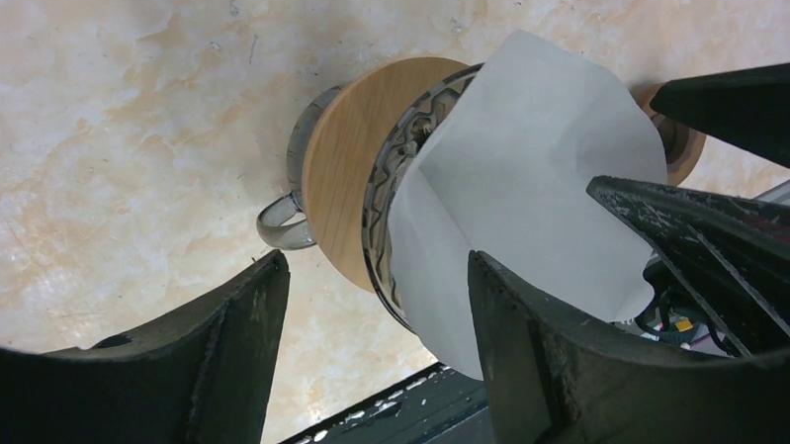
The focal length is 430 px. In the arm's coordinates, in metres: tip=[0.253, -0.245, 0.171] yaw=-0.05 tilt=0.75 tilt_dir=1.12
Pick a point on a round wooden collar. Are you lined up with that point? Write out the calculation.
Round wooden collar: pixel (347, 182)
Where the gripper would land, going straight down: (377, 262)
Offset right in the picture ≈ 0.004 m
Offset up in the picture ≈ 0.021 m
Picture right, in the arm's axes = (cos(yaw), sin(yaw)) = (cos(-0.05), sin(-0.05)) = (0.999, -0.050)
Picture up, in the arm's axes = (-sin(yaw), cos(yaw)) = (0.050, 0.999)
Move = offset right × picture right + offset up × picture up = 0.004 × (0.999, -0.050) + 0.021 × (0.050, 0.999) = (0.005, 0.021) m
Goal = tip + move = (0.253, -0.245) + (0.005, 0.021) = (0.258, -0.224) m
Length of the move = √(0.005² + 0.021²) = 0.022 m
Lined up (within 0.02 m)? 0.022 ≥ 0.02, so no
